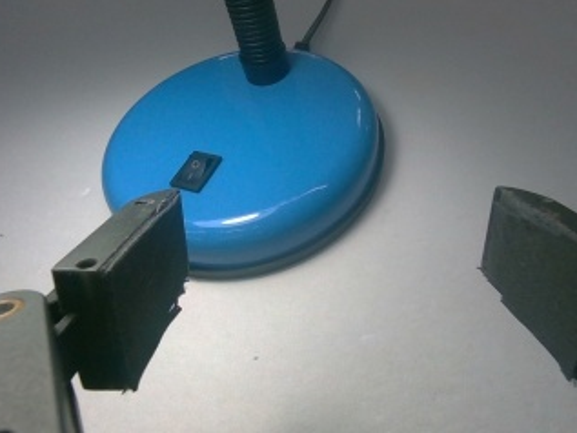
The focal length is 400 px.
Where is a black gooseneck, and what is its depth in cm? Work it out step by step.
Pixel: (253, 39)
Opposite edges: (237, 43), (279, 31)
Span in pixels = √((279 - 237)² + (43 - 31)²) = 44 px
Actual span ≈ 2.1 cm
Depth = focal length × actual span / span in pixels = 400 × 2.1 / 44 = 19.1 cm
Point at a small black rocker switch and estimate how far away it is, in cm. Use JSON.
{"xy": [195, 170], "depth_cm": 17.1}
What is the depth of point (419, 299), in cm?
15.0
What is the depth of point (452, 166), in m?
0.19
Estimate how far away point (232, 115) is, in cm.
19.2
